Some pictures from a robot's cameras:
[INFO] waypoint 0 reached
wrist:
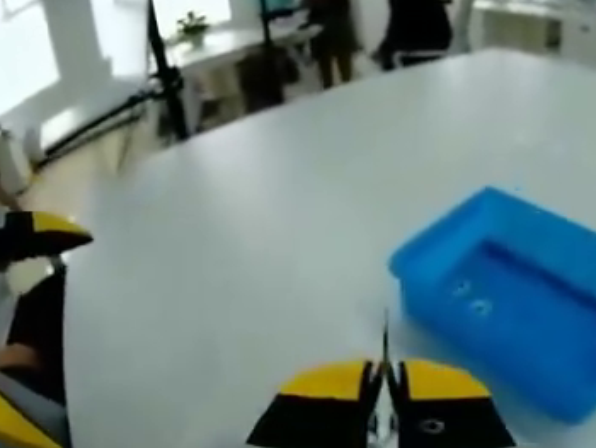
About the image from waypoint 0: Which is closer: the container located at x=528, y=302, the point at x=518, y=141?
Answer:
Of the container located at x=528, y=302 and the point at x=518, y=141, the camera is closer to the container located at x=528, y=302.
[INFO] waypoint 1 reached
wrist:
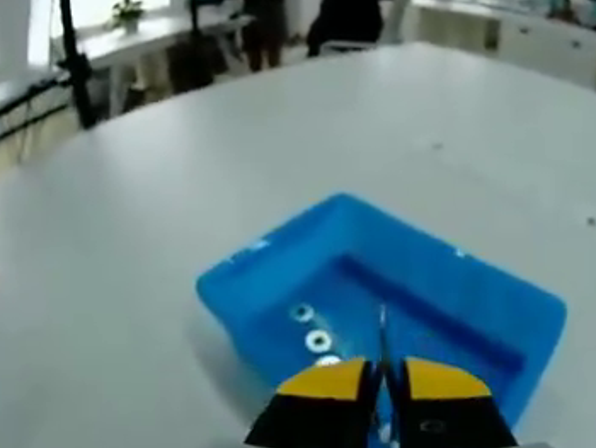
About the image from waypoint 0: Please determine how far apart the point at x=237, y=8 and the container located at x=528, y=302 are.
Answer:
The 3D distance between the point at x=237, y=8 and the container located at x=528, y=302 comes to 437.2 centimetres.
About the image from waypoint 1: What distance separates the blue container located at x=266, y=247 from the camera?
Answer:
The camera sees the blue container located at x=266, y=247 at a depth of 22.6 centimetres.
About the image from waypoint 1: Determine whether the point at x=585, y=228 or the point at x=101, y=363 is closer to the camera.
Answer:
Looking at the point at x=585, y=228 and the point at x=101, y=363, what sits nearer the lens is the point at x=101, y=363.
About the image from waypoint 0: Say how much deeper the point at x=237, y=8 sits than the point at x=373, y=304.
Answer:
Along the optical axis, the point at x=237, y=8 is offset behind the point at x=373, y=304 by 339.1 centimetres.
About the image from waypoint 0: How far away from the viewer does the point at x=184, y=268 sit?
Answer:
The camera sees the point at x=184, y=268 at a depth of 36.5 centimetres.
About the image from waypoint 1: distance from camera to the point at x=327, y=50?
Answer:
The range from the camera to the point at x=327, y=50 is 162.1 centimetres.
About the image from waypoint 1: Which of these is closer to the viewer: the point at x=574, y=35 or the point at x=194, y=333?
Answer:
Between the point at x=574, y=35 and the point at x=194, y=333, the one closer to the camera is the point at x=194, y=333.
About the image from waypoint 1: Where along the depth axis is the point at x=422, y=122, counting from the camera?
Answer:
In camera coordinates, the point at x=422, y=122 has a depth of 47.2 centimetres.
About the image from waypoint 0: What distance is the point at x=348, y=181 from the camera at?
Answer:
The estimated depth of the point at x=348, y=181 from the camera is 43.0 centimetres.
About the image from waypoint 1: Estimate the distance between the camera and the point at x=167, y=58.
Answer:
The point at x=167, y=58 lies at roughly 247.3 centimetres from the camera.
